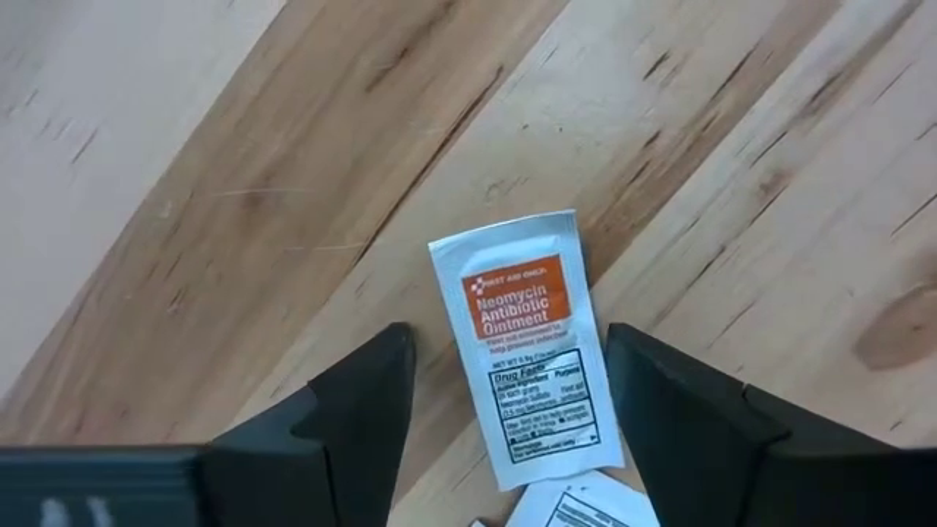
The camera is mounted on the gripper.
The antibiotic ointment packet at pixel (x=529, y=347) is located 2.0 cm from the end effector's fingertips.
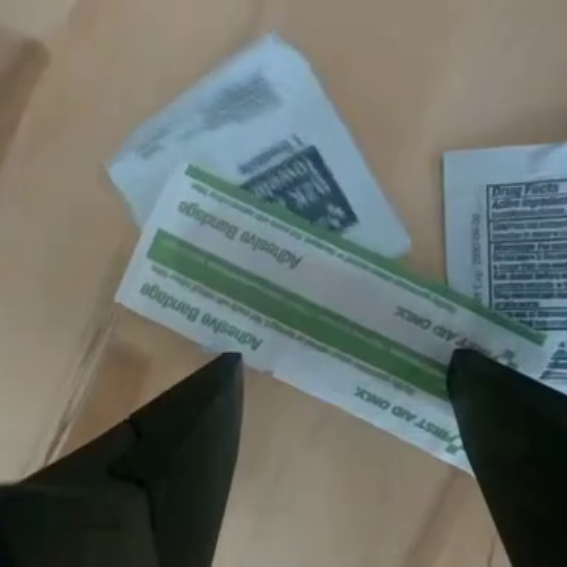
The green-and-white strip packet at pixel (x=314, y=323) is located 1.4 cm from the end effector's fingertips.
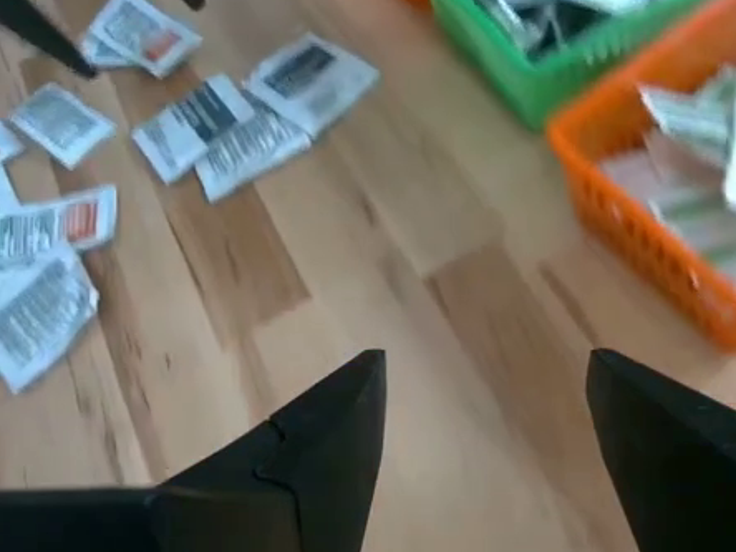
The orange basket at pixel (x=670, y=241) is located 8.9 cm from the end effector's fingertips.
